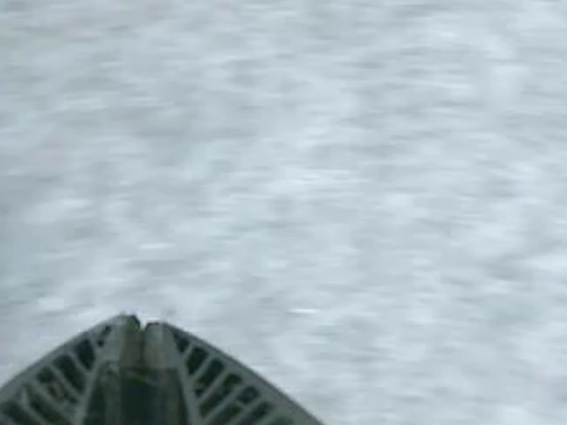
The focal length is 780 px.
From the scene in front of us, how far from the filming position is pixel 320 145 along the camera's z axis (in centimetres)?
21.5

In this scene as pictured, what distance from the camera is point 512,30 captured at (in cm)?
22.2

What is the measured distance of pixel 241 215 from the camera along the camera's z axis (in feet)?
0.692

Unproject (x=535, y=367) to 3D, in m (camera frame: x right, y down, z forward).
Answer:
(0.064, 0.039, 0.210)

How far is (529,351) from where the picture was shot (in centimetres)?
21.0

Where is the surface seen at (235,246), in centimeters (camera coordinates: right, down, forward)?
(-1.3, 0.9, 21.0)

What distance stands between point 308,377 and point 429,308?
0.036 meters

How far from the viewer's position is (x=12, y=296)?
0.671 feet

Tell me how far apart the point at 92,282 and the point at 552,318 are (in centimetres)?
12.0

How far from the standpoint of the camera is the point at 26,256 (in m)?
0.206

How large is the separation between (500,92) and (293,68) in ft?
0.186

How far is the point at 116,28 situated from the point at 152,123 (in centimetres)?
3.0

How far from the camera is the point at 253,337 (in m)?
0.207

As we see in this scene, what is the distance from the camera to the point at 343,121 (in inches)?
8.50

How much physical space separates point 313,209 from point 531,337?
65mm

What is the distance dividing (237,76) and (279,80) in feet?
0.038

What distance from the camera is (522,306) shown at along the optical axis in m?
0.212

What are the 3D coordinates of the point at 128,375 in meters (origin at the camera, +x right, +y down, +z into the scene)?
(-0.023, 0.024, 0.116)
